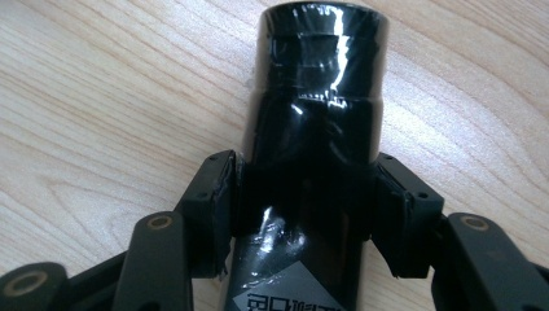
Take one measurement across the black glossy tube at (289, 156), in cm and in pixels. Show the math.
Real size: about 3.6 cm
Endpoints: (244, 151), (372, 168)
Size in the image = sqrt((372 - 244)^2 + (168 - 151)^2) = 129 px
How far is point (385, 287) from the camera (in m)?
0.112
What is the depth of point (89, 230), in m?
0.111
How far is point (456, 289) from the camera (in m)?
0.061
